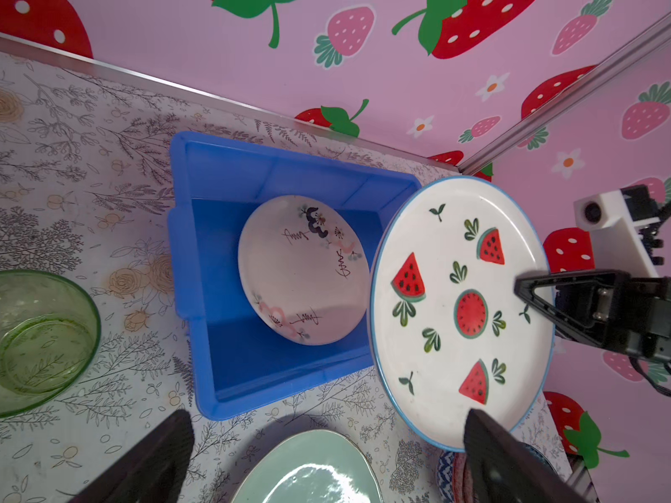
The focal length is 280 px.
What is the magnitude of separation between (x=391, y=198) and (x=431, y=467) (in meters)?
0.40

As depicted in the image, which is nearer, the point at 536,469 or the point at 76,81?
the point at 536,469

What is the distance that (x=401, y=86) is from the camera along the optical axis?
533mm

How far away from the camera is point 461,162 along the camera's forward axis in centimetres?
83.7

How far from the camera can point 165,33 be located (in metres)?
0.36

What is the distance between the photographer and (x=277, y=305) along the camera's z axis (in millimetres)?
342

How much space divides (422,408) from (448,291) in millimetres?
89

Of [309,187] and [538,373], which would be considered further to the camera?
[309,187]

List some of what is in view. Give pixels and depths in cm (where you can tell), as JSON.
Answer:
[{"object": "green glass tumbler", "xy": [14, 344]}, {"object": "cream plate", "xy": [302, 269], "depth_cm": 38.0}]

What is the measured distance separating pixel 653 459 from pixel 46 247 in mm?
1027

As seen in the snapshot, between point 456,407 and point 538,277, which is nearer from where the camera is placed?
point 456,407

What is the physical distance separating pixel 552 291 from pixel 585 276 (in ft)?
0.09

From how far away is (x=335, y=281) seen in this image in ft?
1.32

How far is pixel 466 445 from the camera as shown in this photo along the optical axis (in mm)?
89

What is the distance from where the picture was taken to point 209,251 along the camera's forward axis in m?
0.34

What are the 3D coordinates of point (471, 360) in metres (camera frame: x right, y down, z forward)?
(0.117, 0.089, 0.241)

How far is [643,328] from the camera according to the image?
23.1cm

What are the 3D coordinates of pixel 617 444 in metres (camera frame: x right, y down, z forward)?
(0.604, 0.384, 0.593)
